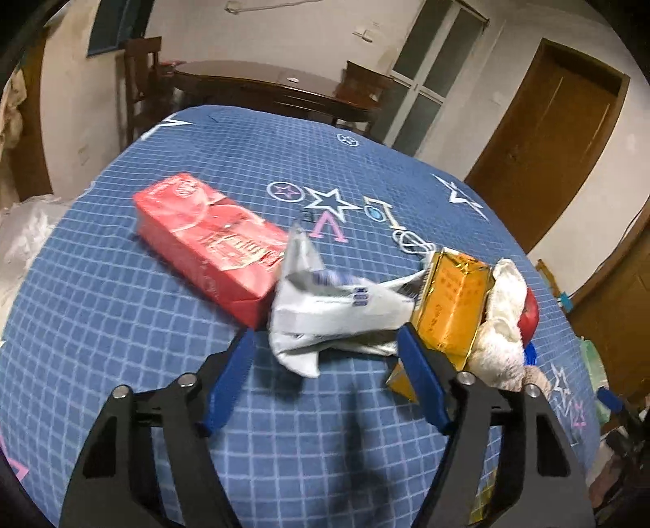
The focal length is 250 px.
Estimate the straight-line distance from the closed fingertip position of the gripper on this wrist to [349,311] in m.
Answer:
0.026

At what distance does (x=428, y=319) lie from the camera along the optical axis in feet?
0.532

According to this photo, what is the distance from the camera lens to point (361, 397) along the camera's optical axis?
0.519ft

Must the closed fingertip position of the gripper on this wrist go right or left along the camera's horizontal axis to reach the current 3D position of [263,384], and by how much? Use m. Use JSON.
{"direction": "left", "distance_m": 0.040}

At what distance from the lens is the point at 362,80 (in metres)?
1.659

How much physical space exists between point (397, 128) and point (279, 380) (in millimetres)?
2666

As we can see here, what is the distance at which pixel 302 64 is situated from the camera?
1.534m

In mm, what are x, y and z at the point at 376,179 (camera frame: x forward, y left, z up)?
(398, -84, 153)

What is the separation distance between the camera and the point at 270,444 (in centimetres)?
11.9

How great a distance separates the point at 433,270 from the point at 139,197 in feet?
0.785

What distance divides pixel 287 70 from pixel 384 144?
4.445ft

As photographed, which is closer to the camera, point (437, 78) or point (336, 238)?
point (336, 238)

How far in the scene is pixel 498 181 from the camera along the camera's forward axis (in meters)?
1.810

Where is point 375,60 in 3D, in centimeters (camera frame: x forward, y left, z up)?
(157.9, -41.9, 181.1)

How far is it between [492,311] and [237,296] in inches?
7.10

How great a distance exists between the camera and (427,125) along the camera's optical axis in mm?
2176

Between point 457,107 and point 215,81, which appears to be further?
point 457,107

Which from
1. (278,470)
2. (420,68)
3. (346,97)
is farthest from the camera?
(420,68)

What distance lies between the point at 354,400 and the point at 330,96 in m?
1.079

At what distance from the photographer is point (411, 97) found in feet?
6.349

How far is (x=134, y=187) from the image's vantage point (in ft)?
0.690

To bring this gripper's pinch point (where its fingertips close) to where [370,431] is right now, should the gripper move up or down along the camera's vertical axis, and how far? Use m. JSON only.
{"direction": "down", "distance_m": 0.074}

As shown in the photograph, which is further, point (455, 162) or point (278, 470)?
point (455, 162)

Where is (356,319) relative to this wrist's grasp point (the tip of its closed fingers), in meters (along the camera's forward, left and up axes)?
(0.022, -0.018, 0.005)

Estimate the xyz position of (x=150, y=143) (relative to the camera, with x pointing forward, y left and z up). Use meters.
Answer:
(0.277, 0.272, 0.195)

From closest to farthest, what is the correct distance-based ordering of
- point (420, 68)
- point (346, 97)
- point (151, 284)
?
point (151, 284) → point (346, 97) → point (420, 68)

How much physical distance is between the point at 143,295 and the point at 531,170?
239.4 cm
